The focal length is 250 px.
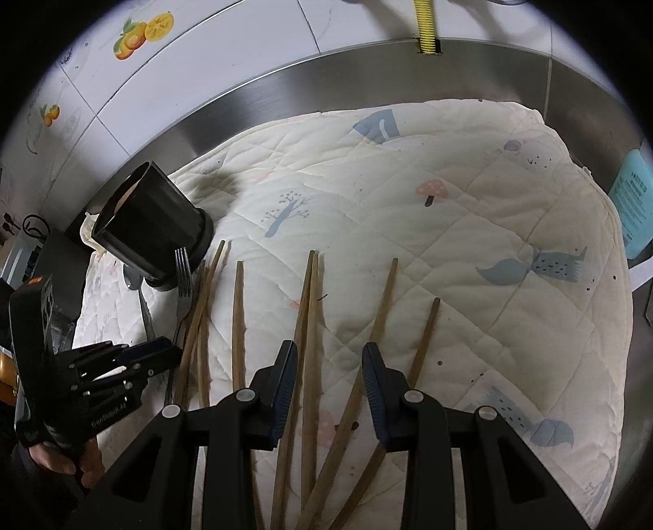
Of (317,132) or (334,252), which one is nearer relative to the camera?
(334,252)

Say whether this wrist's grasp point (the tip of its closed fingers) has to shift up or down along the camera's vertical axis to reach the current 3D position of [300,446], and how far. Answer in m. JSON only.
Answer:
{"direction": "down", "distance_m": 0.068}

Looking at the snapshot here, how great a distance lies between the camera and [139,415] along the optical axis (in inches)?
7.07

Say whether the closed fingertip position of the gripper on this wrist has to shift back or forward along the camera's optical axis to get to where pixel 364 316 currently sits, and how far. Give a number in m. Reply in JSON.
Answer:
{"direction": "forward", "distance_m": 0.036}

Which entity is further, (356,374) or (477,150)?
(477,150)

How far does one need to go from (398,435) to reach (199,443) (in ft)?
0.207

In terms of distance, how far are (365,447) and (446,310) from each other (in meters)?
0.099

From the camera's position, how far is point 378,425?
7.3cm

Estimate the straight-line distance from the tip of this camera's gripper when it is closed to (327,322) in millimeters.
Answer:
42

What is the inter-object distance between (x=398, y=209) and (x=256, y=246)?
0.434ft

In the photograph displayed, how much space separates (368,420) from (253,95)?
329mm

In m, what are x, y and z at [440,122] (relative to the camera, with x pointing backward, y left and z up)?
(-0.211, -0.121, 0.172)

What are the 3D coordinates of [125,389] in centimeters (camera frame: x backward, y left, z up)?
(-11.9, 14.0, -7.5)

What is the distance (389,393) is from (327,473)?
0.088m

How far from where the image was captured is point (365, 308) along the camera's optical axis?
0.167 m

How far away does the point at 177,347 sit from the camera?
18.3 cm

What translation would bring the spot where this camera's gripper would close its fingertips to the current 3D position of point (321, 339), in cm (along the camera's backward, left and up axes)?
(-3.6, 0.5, -0.2)

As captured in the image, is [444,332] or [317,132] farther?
[317,132]

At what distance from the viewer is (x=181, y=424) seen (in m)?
0.058

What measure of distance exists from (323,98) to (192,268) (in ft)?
0.792

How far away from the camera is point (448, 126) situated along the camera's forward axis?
0.691 feet

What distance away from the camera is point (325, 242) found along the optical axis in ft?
0.666

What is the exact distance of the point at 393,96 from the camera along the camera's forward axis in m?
0.225

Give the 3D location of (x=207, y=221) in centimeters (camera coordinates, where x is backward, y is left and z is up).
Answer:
(-26.2, 14.0, 7.0)

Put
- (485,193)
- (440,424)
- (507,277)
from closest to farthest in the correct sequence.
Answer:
(440,424) < (507,277) < (485,193)

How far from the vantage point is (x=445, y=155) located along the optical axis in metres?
0.203

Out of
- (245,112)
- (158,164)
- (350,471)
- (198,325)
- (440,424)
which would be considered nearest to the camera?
(440,424)
